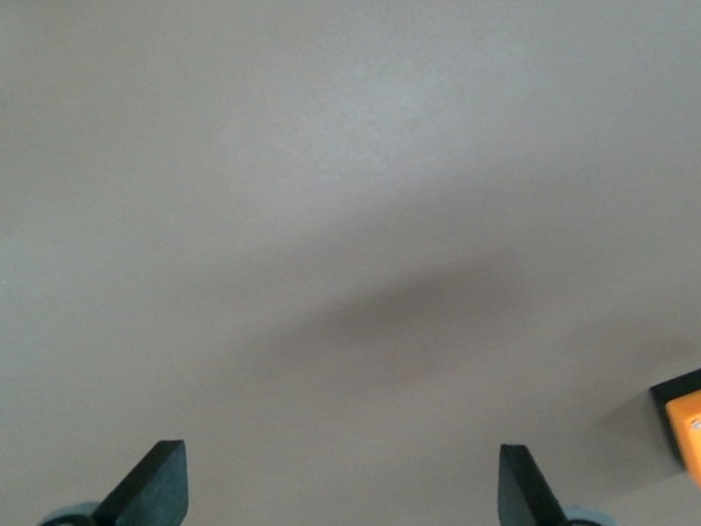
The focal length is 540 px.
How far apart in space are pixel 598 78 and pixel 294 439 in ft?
1.35

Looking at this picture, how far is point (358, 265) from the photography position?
0.46m

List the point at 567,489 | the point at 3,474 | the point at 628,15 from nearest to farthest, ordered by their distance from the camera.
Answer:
the point at 628,15, the point at 567,489, the point at 3,474

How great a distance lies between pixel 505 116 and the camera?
0.43m

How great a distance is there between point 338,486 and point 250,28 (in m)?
0.41

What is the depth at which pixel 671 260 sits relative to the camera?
1.451 ft

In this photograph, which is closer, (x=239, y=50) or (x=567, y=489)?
(x=239, y=50)

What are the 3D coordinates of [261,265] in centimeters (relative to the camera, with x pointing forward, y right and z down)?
(47.1, -7.7, 0.2)

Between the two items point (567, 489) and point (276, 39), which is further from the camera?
point (567, 489)

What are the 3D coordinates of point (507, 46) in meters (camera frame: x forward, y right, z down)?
(0.422, 0.126, -0.175)

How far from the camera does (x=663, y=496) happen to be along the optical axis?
0.48 metres

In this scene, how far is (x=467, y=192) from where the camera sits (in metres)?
0.45

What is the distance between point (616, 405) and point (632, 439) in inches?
1.53

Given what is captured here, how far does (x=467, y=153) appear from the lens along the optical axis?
44.0 cm

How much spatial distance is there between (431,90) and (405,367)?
0.788ft

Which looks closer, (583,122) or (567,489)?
(583,122)

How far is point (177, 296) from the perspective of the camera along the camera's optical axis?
48.2 centimetres

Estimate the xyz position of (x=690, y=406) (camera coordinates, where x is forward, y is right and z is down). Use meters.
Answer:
(0.417, 0.278, 0.117)

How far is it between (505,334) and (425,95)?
0.22 m

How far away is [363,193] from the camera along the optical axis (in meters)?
0.45

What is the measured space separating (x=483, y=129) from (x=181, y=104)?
0.25m

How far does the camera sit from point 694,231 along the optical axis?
43.6cm

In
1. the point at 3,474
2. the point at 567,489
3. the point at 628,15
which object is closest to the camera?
the point at 628,15
